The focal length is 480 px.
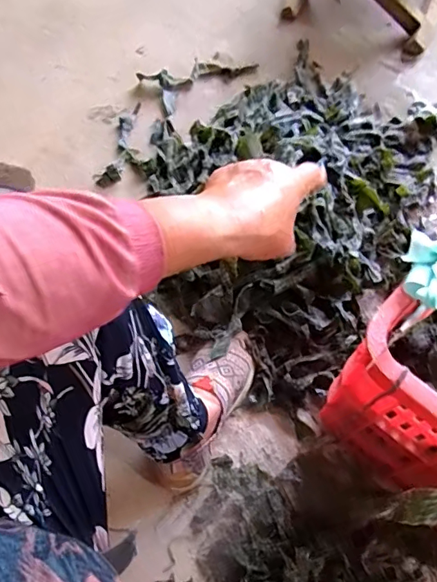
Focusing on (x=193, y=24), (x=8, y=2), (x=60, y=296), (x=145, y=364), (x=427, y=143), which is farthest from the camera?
(x=8, y=2)

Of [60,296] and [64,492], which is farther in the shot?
[64,492]

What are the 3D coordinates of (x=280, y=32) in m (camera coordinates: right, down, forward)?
(0.107, -0.442, 0.992)

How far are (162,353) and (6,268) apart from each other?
0.798ft

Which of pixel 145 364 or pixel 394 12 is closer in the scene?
pixel 145 364

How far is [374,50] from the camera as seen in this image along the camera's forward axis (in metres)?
0.957

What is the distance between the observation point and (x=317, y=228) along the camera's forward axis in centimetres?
66.8

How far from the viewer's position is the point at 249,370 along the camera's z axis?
2.151 feet

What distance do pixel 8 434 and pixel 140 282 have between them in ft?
0.461

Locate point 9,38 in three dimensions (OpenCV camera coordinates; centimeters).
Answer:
(-40.3, -45.9, 102.8)

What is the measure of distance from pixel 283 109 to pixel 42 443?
2.278 ft

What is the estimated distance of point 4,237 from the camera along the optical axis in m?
0.250

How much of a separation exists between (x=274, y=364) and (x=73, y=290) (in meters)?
0.448

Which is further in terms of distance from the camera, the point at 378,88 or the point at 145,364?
the point at 378,88

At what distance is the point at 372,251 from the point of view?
0.718 meters

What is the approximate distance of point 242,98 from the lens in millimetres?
890

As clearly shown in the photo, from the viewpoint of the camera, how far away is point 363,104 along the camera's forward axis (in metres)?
0.855

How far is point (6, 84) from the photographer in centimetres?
96.7

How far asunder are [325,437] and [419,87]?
62.9 centimetres

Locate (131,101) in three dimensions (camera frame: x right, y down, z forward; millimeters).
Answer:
(-155, -312, 926)

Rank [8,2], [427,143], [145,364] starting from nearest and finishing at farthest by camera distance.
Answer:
[145,364]
[427,143]
[8,2]

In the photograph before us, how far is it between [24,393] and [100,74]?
788 millimetres

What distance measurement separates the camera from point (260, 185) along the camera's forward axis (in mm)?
366
